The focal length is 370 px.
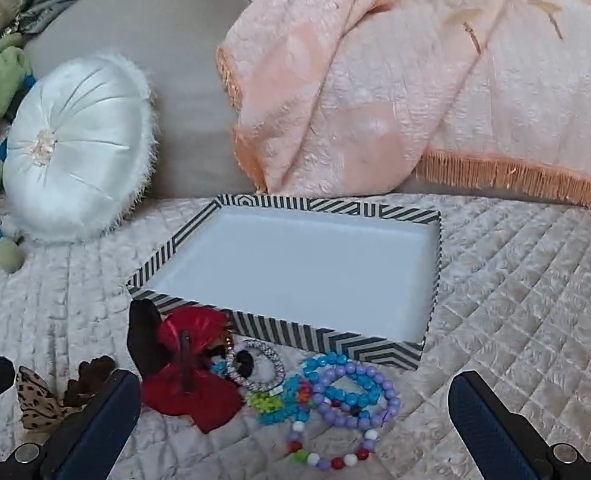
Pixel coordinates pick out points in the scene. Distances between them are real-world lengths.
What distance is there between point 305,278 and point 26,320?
0.403 m

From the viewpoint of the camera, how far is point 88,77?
545 mm

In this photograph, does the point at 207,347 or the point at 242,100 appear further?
the point at 242,100

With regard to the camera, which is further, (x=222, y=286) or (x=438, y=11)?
(x=438, y=11)

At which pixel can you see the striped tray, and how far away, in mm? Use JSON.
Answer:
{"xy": [286, 330], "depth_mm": 319}

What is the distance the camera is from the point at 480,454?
0.079 metres

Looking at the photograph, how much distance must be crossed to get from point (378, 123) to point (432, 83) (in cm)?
10.6

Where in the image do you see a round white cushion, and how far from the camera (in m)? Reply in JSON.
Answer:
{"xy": [79, 158], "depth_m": 0.543}

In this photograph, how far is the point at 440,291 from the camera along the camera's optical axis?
377 mm

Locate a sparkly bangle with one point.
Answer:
(257, 366)

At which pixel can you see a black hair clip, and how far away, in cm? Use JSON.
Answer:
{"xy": [144, 336], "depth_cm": 31.2}

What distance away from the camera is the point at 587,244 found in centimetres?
40.5

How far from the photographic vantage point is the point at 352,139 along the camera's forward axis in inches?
21.86

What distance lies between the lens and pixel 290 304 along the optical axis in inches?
15.08

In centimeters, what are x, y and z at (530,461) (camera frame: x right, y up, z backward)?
(5.3, -4.8, -5.8)

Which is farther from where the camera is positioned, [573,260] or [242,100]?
[242,100]

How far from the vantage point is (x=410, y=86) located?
49.2 centimetres

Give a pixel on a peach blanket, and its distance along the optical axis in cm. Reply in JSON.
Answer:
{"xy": [435, 87], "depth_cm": 47.4}

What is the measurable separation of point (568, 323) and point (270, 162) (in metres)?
0.495

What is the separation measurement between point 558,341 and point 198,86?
66.7 cm

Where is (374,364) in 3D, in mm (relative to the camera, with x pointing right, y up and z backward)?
(71, -109, -305)

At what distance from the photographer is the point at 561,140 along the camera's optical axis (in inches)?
17.97

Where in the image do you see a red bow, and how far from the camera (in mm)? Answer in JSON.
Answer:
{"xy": [191, 378], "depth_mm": 273}
